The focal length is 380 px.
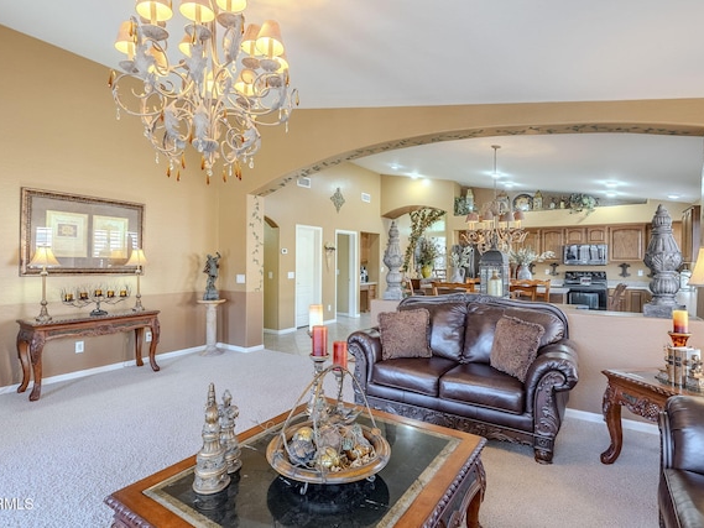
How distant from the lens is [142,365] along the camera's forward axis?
15.6ft

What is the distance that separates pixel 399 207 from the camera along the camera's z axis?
30.9 ft

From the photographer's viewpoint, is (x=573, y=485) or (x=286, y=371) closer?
(x=573, y=485)

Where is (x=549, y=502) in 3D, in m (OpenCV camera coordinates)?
(1.09, 1.32, 2.14)

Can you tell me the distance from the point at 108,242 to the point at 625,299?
9.06 m

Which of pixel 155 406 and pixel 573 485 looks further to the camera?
pixel 155 406

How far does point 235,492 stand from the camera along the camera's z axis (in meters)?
1.40

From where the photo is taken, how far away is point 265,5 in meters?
2.71

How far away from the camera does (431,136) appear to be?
4.21m

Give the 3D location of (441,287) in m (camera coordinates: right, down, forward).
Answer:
(1.35, 0.36, 5.83)

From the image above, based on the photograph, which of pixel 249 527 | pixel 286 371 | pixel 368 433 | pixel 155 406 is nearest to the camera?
pixel 249 527

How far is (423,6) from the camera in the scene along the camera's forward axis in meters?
2.38

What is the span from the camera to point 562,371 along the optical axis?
2.49 m

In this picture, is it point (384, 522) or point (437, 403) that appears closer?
point (384, 522)

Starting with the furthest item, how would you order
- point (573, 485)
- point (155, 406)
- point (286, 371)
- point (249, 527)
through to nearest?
point (286, 371) → point (155, 406) → point (573, 485) → point (249, 527)

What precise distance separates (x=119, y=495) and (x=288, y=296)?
5930mm

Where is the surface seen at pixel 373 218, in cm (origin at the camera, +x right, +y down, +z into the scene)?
(51, -113, 945)

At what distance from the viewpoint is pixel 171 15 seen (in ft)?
7.18

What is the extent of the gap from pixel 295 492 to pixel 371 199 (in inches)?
329

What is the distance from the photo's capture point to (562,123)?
140 inches

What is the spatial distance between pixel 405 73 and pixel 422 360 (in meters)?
2.49

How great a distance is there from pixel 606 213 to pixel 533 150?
12.4 ft

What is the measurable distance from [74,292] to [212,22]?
134 inches
